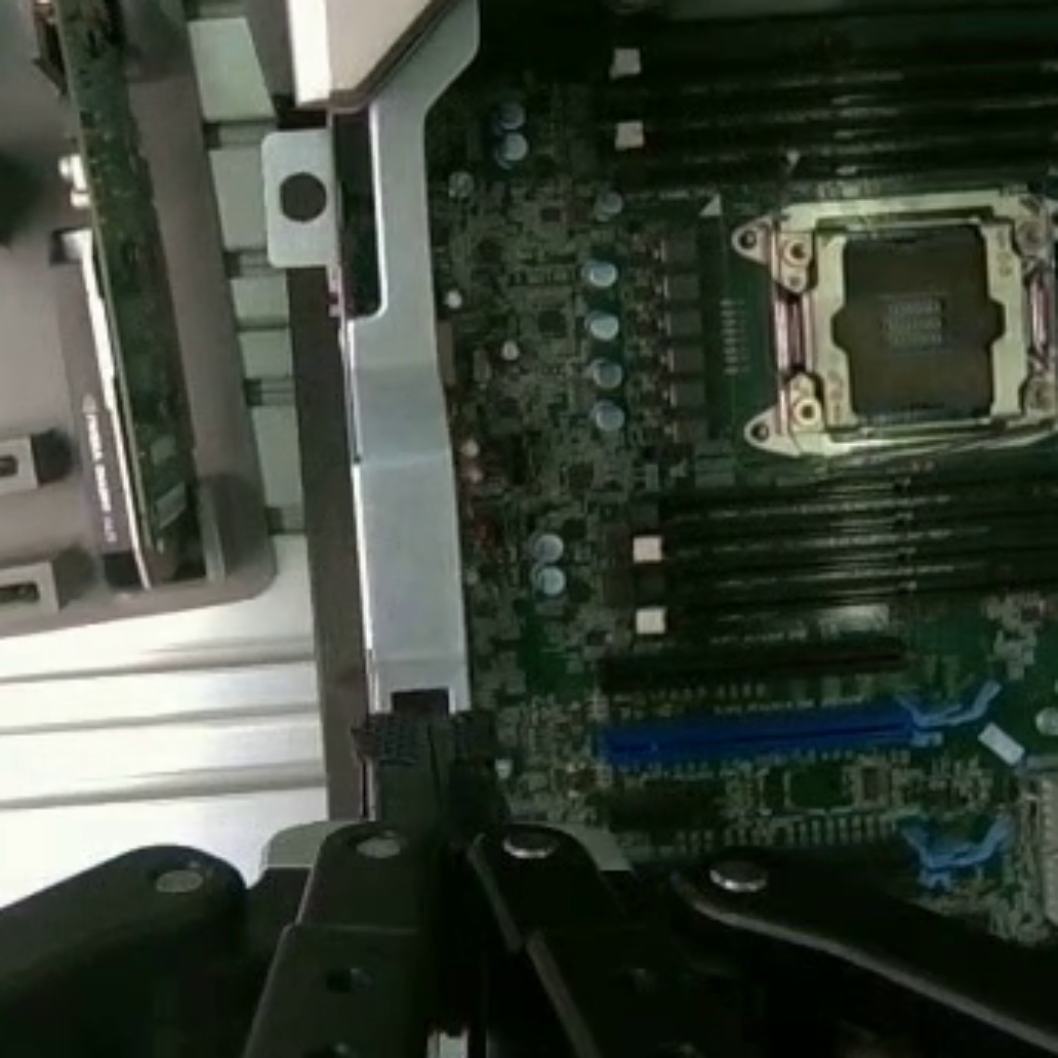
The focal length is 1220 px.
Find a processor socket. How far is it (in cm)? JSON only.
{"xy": [911, 302], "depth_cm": 35.3}
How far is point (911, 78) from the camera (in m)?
0.352
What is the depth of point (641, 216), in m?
0.354
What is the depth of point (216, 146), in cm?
37.7
